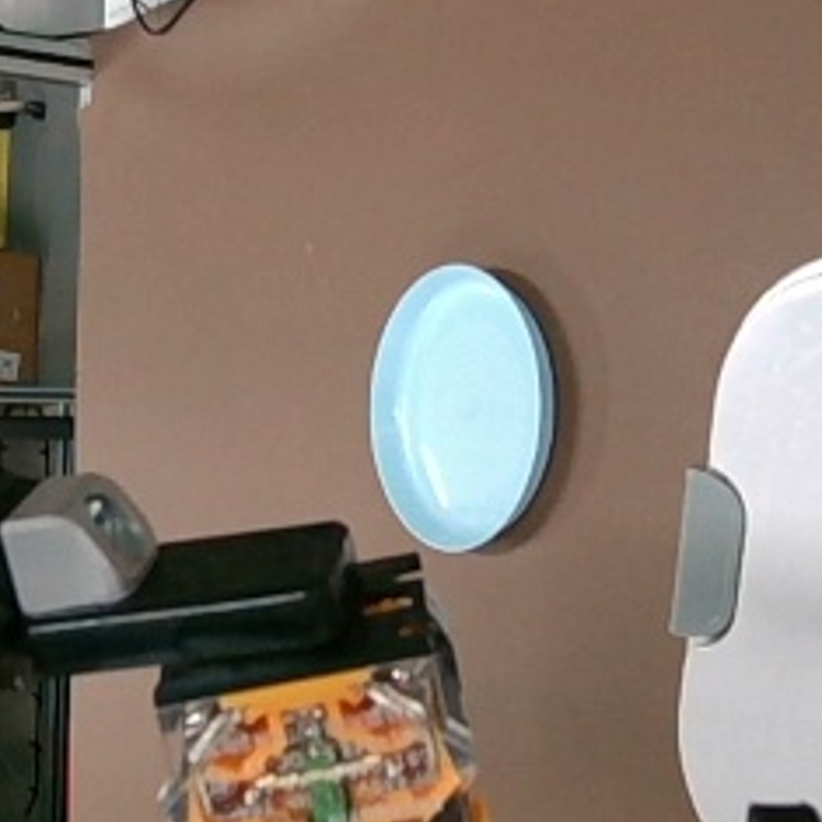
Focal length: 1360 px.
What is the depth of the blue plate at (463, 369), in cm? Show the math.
Real span ~ 18.2 cm
Opposite edges: (463, 267), (463, 550)
Apparent span = 550 - 267 = 283 px
Depth = focal length * real span / apparent span = 1360 * 18.2 / 283 = 87.5 cm
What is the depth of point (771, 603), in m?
0.489
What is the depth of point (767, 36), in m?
0.700
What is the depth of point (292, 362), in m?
1.083
